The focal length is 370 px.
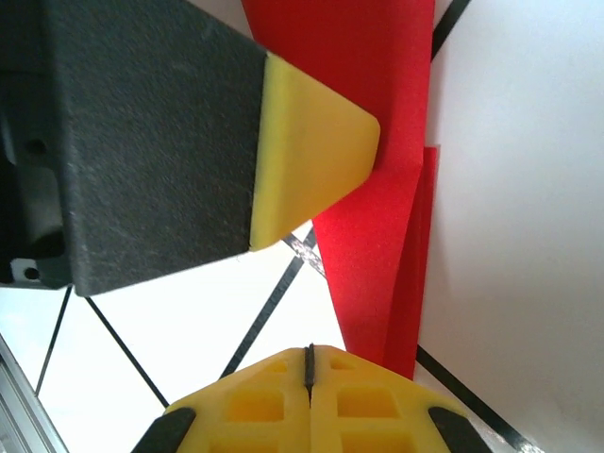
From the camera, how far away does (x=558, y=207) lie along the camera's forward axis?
0.079 metres

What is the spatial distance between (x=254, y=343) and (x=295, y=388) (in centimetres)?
6.2

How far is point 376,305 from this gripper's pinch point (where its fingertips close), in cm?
2.4

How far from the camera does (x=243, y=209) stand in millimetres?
67

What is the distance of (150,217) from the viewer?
64 mm

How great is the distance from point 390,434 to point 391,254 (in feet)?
0.158

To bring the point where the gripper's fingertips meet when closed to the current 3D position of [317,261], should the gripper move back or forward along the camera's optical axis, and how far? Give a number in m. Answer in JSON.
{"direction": "forward", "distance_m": 0.019}

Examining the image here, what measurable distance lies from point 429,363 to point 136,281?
7.5 cm

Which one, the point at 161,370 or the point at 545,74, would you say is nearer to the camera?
the point at 545,74

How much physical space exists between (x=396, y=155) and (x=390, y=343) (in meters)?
0.050

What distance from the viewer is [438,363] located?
9.6 centimetres

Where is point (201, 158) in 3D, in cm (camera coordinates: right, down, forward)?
(-1.7, -1.2, 6.1)

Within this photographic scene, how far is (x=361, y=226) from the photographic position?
10.0 centimetres

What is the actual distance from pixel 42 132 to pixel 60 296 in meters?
0.170

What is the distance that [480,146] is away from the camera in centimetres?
8.5

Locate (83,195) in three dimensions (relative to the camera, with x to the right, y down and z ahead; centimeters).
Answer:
(-3.6, -0.6, 6.1)

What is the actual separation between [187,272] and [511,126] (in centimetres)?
11.6

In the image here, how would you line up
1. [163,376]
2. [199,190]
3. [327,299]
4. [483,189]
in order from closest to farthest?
[199,190] → [483,189] → [327,299] → [163,376]

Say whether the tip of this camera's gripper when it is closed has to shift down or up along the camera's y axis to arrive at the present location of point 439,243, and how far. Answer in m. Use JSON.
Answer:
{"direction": "up", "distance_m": 0.031}

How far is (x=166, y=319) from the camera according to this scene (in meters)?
0.153

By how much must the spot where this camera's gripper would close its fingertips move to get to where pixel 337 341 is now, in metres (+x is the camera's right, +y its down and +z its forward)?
(0.009, -0.001, 0.018)

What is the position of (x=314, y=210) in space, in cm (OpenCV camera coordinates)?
(0.3, -0.4, 7.8)

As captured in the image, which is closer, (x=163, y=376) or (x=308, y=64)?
(x=308, y=64)

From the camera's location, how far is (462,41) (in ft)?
0.277

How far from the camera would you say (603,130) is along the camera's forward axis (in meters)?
0.073

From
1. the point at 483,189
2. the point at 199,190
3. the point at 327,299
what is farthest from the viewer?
the point at 327,299
